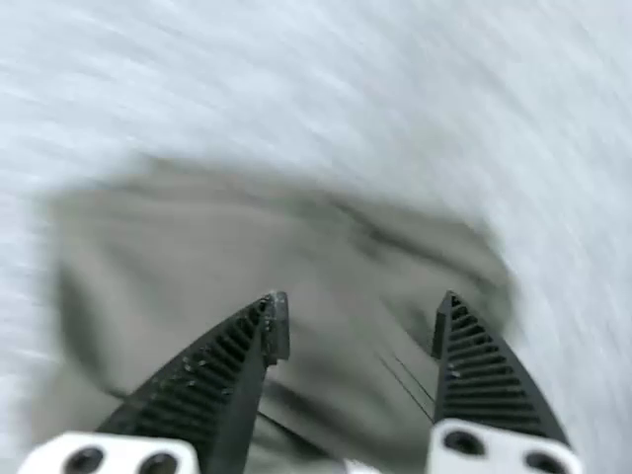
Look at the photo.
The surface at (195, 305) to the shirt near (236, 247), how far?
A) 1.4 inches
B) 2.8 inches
A
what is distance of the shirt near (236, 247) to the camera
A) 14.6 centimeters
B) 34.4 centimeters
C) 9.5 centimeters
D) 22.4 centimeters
D
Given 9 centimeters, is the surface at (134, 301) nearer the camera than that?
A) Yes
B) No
B
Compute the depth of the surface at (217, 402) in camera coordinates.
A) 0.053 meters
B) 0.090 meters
B
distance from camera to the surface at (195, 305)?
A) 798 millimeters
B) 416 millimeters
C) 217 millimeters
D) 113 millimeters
C
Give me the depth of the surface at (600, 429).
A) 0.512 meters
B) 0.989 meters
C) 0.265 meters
C
